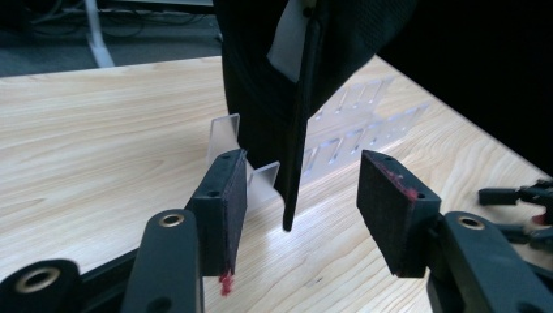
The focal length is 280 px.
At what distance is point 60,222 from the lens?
22.2cm

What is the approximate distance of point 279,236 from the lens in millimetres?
264

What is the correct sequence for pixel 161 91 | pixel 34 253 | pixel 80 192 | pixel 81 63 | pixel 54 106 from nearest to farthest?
pixel 34 253 < pixel 80 192 < pixel 54 106 < pixel 161 91 < pixel 81 63

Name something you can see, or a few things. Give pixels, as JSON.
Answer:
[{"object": "cover", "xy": [294, 162]}, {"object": "clear plastic stand", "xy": [223, 134]}]

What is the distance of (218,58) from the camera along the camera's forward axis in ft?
1.473

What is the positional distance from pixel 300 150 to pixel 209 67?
1.091 ft

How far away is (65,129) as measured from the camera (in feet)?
0.929

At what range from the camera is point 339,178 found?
0.338 metres

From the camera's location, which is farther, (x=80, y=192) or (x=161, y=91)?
(x=161, y=91)

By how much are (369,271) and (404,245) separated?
0.211m

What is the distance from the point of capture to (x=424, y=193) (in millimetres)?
76

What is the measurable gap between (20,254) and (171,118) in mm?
186

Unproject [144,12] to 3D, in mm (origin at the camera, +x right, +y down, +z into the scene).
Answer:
(-844, -919, 1788)

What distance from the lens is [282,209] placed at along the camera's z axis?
0.286 metres

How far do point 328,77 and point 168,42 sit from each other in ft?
5.884

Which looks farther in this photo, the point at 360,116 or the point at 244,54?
the point at 360,116

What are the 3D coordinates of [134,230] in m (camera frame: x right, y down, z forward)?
(-0.117, 0.061, 0.233)

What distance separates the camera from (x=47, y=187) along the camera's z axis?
23.9 cm
